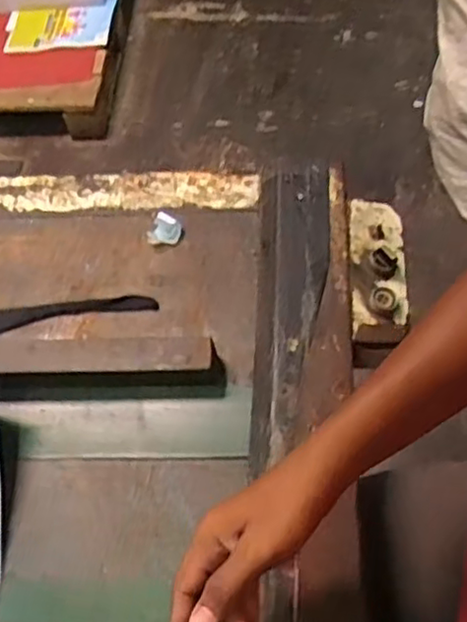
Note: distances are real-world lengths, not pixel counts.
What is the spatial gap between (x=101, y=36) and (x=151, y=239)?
57.81 inches

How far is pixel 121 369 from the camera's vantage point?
65.6 centimetres

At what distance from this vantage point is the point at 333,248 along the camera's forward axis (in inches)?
28.63

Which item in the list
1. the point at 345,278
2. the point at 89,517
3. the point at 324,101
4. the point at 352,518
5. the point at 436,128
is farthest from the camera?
the point at 324,101

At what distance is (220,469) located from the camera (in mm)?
635

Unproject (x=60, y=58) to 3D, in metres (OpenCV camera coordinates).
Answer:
(-0.521, -0.766, 2.086)

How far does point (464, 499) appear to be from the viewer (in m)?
0.748

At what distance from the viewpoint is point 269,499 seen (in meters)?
0.441

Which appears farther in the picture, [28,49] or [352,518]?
[28,49]

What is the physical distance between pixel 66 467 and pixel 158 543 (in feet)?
0.388

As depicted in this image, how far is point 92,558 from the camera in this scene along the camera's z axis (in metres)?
0.601

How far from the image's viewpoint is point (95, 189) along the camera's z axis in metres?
0.820

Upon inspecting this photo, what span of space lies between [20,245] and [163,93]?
1.342 meters

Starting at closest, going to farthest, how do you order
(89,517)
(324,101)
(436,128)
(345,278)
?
(89,517) < (345,278) < (436,128) < (324,101)

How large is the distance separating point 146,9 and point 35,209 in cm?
167.0

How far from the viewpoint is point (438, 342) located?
471 millimetres

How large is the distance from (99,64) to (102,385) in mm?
1633

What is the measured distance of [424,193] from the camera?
1.728m

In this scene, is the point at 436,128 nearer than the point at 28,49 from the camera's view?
Yes

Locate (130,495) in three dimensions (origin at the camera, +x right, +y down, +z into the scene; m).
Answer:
(-0.096, 0.174, 0.632)

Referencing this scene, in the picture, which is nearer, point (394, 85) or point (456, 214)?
point (456, 214)

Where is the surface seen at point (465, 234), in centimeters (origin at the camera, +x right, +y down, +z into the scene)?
(57.3, -18.8, 161.3)

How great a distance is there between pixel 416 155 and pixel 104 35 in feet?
3.277
